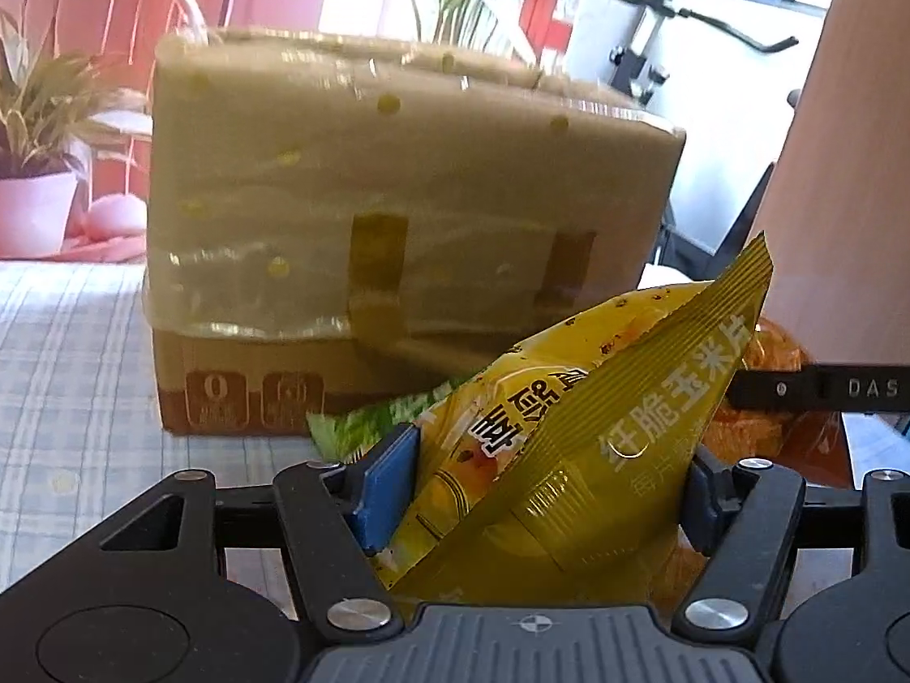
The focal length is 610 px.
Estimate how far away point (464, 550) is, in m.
0.106
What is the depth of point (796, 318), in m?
0.685
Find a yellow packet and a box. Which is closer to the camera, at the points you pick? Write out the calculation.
Yellow packet: at (568, 514), depth: about 10.7 cm
Box: at (366, 217), depth: about 28.8 cm
Depths: 10.7 < 28.8
Answer: yellow packet
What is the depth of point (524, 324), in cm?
36.0
